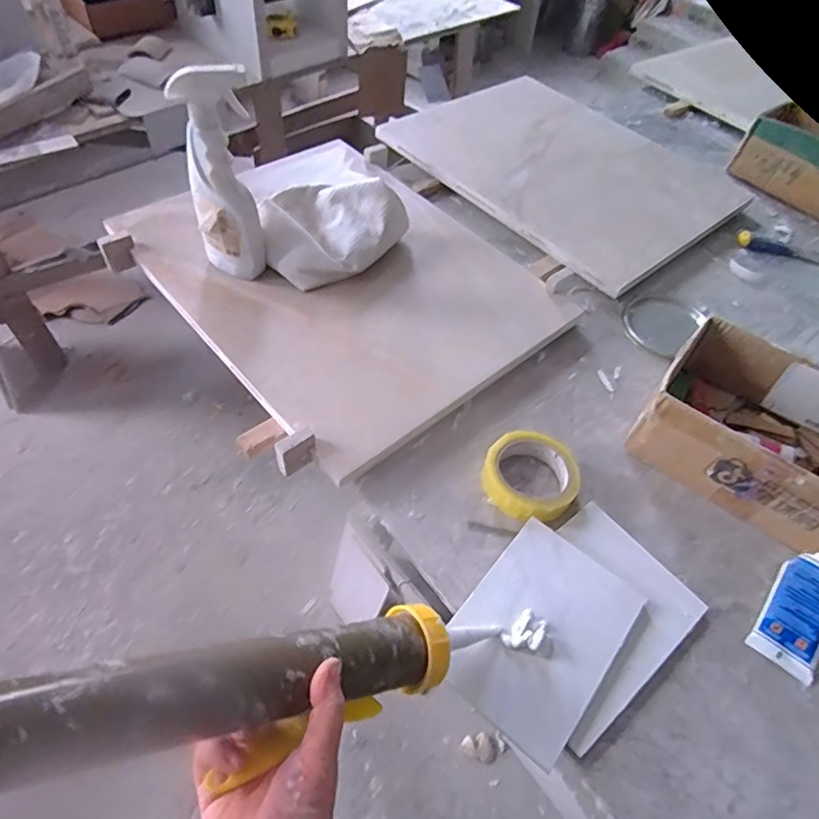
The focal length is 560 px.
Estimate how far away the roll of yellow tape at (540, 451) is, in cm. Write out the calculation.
Opposite edges: (480, 476), (581, 477)
Actual size ≈ 11.2 cm
Size in the image = sqrt((581 - 480)^2 + (477 - 476)^2) = 101 px
Distance from the camera = focal length * actual size / size in the image = 560 * 11.2 / 101 = 62.1 cm
